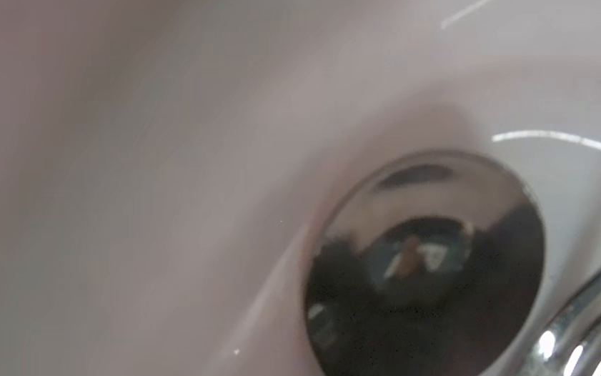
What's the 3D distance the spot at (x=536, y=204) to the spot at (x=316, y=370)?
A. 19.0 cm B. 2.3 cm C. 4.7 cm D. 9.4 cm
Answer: C.
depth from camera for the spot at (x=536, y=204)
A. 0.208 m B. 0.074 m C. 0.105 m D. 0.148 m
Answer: B.
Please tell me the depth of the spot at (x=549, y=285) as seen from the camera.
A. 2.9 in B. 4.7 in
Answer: A.
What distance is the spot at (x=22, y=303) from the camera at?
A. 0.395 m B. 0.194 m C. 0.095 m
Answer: C.
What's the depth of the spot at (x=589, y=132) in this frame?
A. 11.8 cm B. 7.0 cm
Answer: B.
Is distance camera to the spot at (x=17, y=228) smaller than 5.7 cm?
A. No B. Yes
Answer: A.
